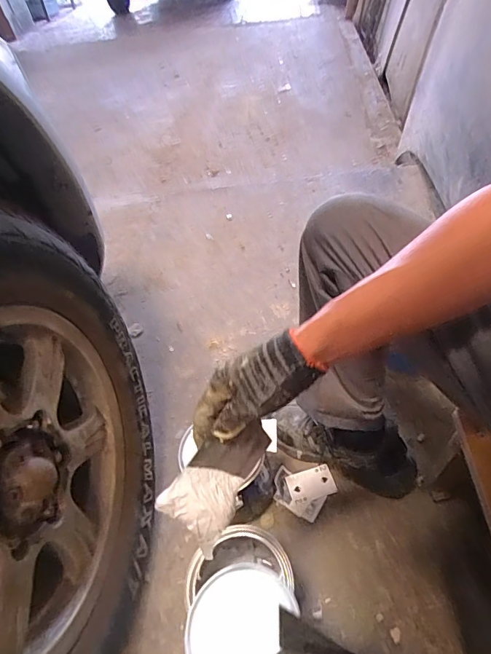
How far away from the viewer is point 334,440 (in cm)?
70.1

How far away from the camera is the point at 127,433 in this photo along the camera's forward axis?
2.359 ft

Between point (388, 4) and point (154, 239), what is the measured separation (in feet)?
5.88

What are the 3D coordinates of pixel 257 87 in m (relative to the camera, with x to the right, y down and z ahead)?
(0.070, -1.386, 2.379)

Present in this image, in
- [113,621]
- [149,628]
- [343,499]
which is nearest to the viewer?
[113,621]

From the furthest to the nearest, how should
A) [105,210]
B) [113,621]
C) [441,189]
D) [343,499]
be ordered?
[105,210] > [441,189] > [343,499] > [113,621]

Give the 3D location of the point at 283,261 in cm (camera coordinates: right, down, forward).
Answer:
(11.7, -20.1, 125.4)

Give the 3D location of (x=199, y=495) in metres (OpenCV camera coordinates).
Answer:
(-0.045, 0.166, 0.405)

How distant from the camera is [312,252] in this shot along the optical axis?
0.52 m

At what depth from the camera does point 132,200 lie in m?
1.66

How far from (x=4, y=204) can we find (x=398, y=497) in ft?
2.48

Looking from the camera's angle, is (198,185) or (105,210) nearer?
(105,210)

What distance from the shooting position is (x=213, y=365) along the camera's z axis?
103.9 centimetres

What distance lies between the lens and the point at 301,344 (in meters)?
0.37

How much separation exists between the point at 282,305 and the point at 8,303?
767mm

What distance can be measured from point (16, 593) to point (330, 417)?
0.47 metres

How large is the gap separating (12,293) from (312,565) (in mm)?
619

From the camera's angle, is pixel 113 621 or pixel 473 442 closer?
pixel 473 442

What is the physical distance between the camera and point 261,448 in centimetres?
43.6

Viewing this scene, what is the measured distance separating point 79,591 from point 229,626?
21.4cm

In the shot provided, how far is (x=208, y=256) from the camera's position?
132.7cm

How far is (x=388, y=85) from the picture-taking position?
2119 millimetres

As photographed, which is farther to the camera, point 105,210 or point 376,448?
point 105,210
